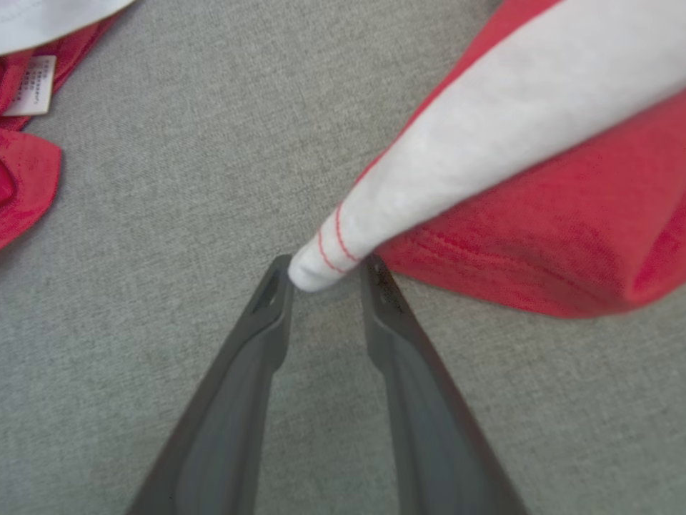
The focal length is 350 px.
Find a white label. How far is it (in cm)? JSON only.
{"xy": [30, 86], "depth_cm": 14.0}
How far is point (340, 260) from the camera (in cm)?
9.2
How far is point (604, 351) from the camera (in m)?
0.099
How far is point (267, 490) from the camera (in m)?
0.105
